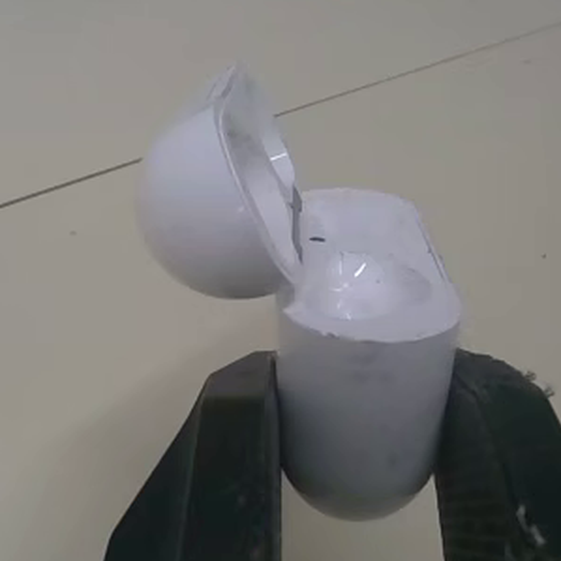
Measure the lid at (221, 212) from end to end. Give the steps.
Actual span ~ 2.1 cm
Edge pixels: (187, 109), (249, 296)
Apparent span = sqrt((249 - 187)**2 + (296 - 109)**2) = 197 px
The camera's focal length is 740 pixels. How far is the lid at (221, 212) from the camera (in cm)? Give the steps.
Depth = focal length * actual span / apparent span = 740 * 2.1 / 197 = 7.9 cm
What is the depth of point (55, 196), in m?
0.225
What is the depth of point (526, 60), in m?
0.369
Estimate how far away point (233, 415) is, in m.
0.076
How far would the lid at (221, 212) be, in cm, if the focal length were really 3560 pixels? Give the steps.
Depth = focal length * actual span / apparent span = 3560 * 2.1 / 197 = 37.9 cm
